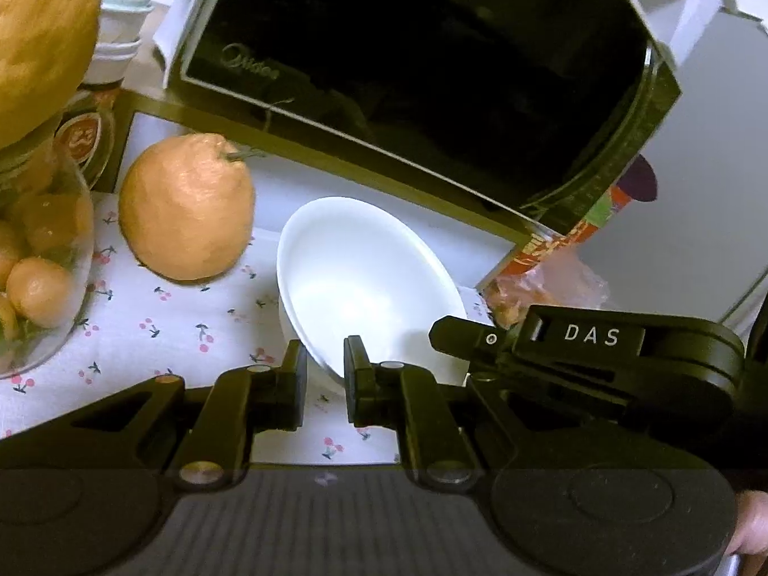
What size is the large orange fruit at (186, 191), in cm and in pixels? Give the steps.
Real size ≈ 9.5 cm
Edge pixels: (186, 134), (186, 284)
Size in the image = 284 − 134 = 150 px
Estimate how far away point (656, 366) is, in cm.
8.8
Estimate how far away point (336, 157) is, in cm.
35.5
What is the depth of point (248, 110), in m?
0.33
